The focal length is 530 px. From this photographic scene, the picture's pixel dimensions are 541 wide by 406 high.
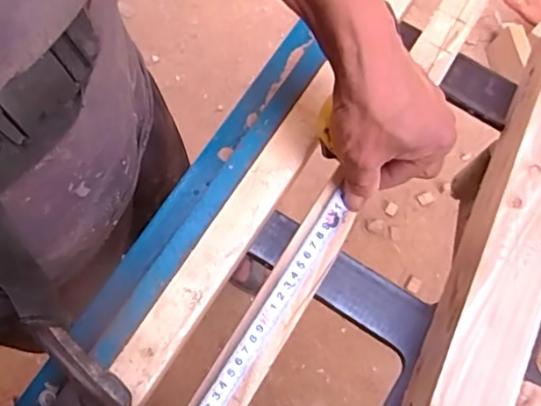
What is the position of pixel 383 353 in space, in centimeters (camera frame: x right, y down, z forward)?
(26.8, 36.1, 125.9)

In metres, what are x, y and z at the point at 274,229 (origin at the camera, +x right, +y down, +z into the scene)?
(0.002, 0.025, 0.485)

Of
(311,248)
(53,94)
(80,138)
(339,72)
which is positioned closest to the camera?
(53,94)

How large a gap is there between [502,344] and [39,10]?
0.39 m

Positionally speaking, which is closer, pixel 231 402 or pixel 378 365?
pixel 231 402

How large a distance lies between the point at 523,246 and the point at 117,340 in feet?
1.09

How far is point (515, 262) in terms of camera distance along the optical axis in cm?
44.0

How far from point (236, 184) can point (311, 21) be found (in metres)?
0.14

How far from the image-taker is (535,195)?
18.45 inches

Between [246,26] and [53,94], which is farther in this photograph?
[246,26]

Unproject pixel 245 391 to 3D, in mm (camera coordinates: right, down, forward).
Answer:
(-18, 140, 382)

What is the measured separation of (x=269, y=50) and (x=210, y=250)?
1.21m

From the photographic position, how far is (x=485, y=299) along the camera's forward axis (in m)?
0.42

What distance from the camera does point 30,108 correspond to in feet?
0.84

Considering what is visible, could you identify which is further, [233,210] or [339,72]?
[233,210]

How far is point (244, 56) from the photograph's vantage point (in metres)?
1.51

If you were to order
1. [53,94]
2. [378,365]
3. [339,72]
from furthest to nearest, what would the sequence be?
[378,365] → [339,72] → [53,94]

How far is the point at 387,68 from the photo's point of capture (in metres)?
0.36

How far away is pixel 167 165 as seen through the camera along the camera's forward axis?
2.102ft

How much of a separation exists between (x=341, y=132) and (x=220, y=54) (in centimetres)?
122.2

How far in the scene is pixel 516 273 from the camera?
43.7 centimetres

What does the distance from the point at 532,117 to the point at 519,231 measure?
0.11 metres

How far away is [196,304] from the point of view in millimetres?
402
